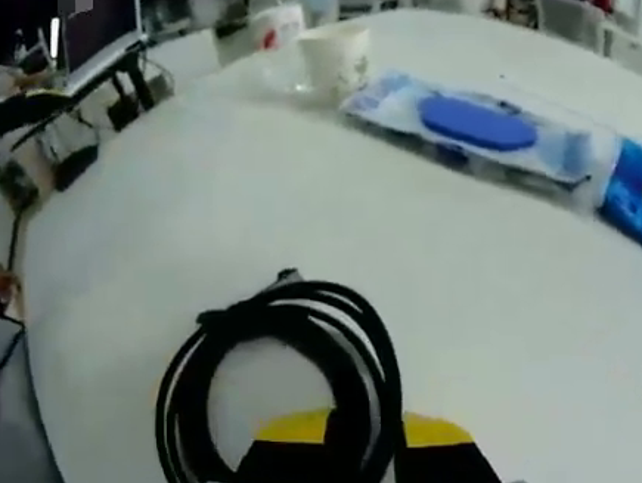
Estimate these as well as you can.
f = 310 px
In camera coordinates, the white table @ (180, 209) has a depth of 24 cm.
The distance from the camera to the spot at pixel (539, 279) is 14 cm.
Checking the spot at pixel (542, 206) against the spot at pixel (443, 372), the one with less depth is the spot at pixel (443, 372).
Comparing the spot at pixel (331, 260) with the spot at pixel (440, 138), the nearer to the camera is the spot at pixel (331, 260).
The camera is separated from the spot at pixel (151, 262) by 21 cm.
